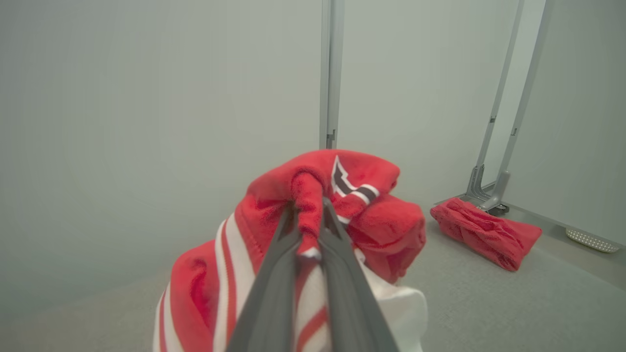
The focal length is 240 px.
The surface at [496, 312] vs the surface at [158, 165], which is nearer the lens?
surface at [496, 312]
What distance is the surface at [156, 167] from the camera at in centimetres? Number only.
53.9
Of the two, the surface at [66, 190] and the surface at [546, 300], which one is farther back?
surface at [66, 190]
